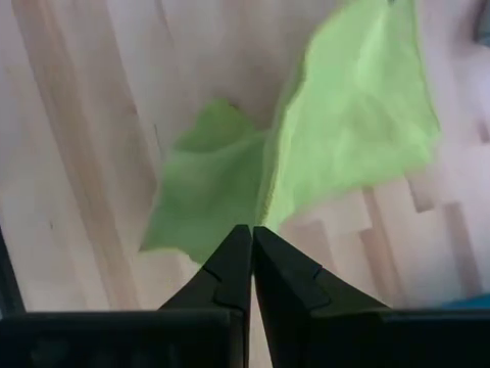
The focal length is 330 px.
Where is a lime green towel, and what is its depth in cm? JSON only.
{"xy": [353, 133], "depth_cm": 28.7}
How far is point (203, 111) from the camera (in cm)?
28.9
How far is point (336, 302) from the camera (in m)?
0.060
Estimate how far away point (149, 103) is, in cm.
28.8
